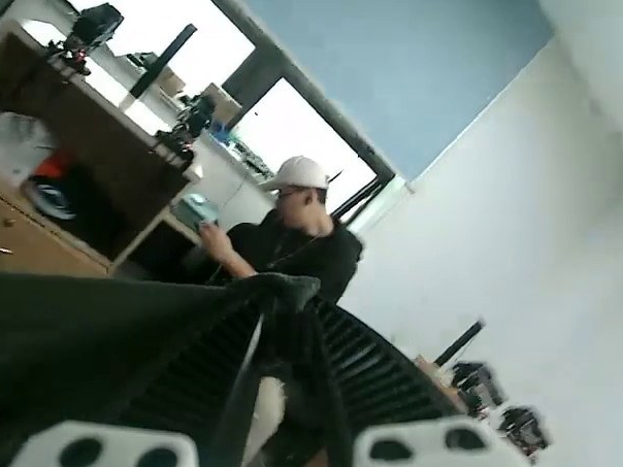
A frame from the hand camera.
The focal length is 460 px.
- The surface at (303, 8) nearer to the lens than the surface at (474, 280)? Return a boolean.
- True
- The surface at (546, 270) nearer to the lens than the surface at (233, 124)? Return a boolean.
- False
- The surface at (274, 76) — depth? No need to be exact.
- Approximately 2.4m.
